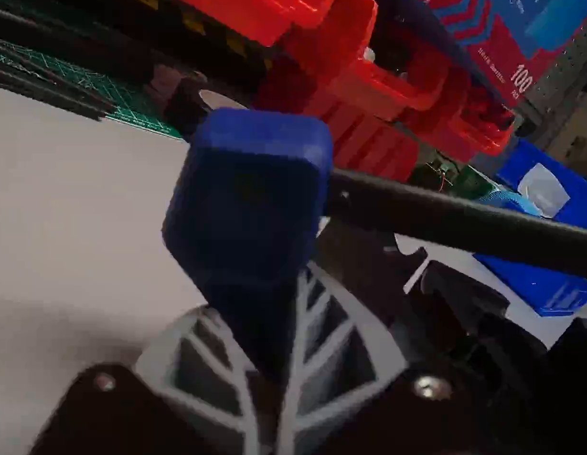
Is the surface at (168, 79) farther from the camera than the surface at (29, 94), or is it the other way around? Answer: The surface at (168, 79)
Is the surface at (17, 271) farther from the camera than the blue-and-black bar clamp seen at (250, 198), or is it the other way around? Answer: The surface at (17, 271)
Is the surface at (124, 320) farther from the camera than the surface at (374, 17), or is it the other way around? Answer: The surface at (374, 17)
